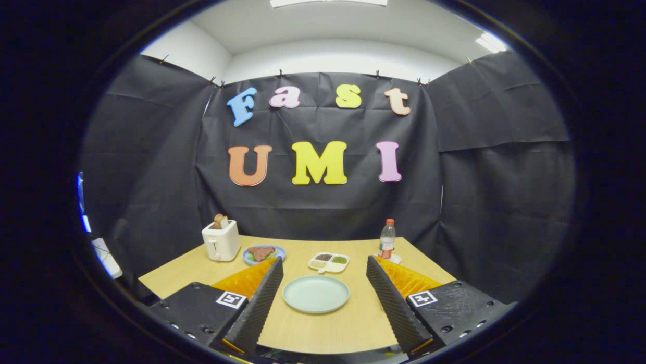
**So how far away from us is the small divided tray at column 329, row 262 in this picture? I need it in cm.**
63.3 cm

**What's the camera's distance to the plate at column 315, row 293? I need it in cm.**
41.2 cm

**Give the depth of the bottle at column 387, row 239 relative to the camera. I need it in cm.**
59.1 cm

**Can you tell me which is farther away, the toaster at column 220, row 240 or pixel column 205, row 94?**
Pixel column 205, row 94

